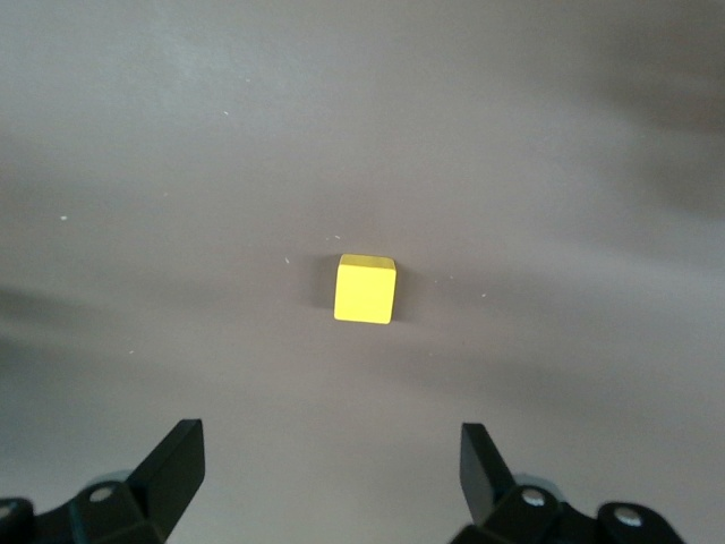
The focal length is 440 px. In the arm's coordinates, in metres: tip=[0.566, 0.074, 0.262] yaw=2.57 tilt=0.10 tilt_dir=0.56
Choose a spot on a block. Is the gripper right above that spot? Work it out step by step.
Block: pixel (365, 289)
Spot straight below the gripper: (361, 290)
Error right in the image ≈ 0.004 m
Error up in the image ≈ 0.001 m
Image right, in the arm's axes = (cos(yaw), sin(yaw)) = (cos(2.57), sin(2.57)) = (-0.841, 0.541)
Image up, in the arm's axes = (-sin(yaw), cos(yaw)) = (-0.541, -0.841)
Move = error right · image right + error up · image up = 0.004 · (-0.841, 0.541) + 0.001 · (-0.541, -0.841) = (-0.004, 0.001) m
New position = tip + move = (0.566, 0.074) + (-0.004, 0.001) = (0.562, 0.075) m
Length of the move = √((-0.004)² + 0.001²) = 0.004 m
Lined up (within 0.02 m)? 0.004 < 0.02, so yes
